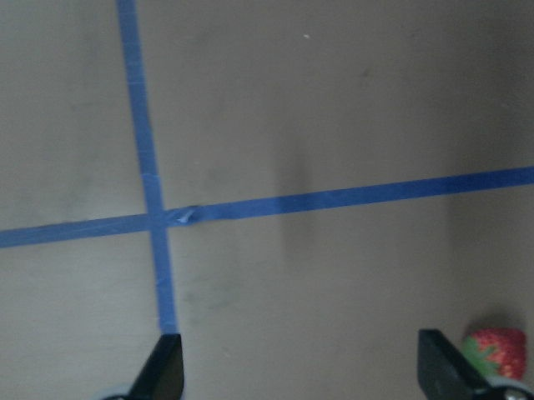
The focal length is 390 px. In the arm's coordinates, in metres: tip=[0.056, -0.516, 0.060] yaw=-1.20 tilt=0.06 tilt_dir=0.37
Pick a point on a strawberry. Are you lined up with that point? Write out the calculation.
Strawberry: at (496, 350)
Going straight down, the gripper lands at: (290, 296)
Error right in the image: about 0.106 m
Error up in the image: about -0.025 m
Image right, in the arm's axes = (cos(yaw), sin(yaw)) = (cos(-1.20), sin(-1.20)) = (0.362, -0.932)
Image up, in the arm's axes = (-sin(yaw), cos(yaw)) = (0.932, 0.362)
Move = error right * image right + error up * image up = 0.106 * (0.362, -0.932) + (-0.025) * (0.932, 0.362) = (0.015, -0.108) m
Target = tip + move = (0.056, -0.516) + (0.015, -0.108) = (0.071, -0.624) m
Distance to move = sqrt(0.015^2 + (-0.108)^2) = 0.109 m
Lined up (within 0.02 m)? 0.109 >= 0.02, so no
